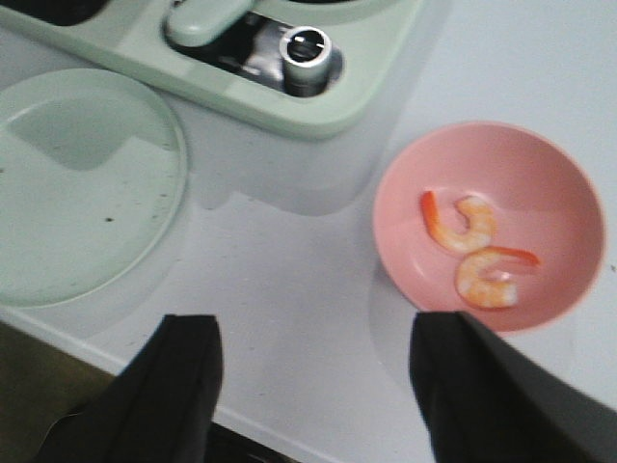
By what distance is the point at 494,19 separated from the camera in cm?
40.4

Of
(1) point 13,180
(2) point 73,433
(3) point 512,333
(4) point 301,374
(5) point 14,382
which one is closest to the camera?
(2) point 73,433

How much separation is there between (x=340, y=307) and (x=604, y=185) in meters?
0.212

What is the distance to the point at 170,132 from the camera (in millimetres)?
364

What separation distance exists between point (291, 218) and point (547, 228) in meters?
0.172

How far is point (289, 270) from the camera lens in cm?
33.4

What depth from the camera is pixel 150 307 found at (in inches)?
12.92

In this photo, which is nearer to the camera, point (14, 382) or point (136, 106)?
point (136, 106)

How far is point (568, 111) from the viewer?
37.0 centimetres

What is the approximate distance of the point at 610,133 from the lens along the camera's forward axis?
36.2 centimetres

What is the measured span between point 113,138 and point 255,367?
0.205 metres

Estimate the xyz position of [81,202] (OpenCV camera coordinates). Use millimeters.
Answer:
(-165, -13, 352)

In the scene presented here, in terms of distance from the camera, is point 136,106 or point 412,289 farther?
point 136,106

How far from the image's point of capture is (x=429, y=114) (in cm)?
37.4

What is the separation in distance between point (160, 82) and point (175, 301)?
156mm

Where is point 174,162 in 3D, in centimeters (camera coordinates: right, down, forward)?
(-9.9, -4.4, 35.9)

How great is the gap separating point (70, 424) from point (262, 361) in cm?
24.5

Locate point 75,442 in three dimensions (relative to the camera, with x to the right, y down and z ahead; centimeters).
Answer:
(-3.5, 3.4, 7.3)

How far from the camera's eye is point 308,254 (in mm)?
338

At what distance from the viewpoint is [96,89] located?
1.240ft

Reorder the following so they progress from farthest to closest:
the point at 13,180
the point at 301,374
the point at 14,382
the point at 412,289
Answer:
the point at 14,382 > the point at 13,180 > the point at 301,374 > the point at 412,289

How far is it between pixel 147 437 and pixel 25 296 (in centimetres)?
30.3
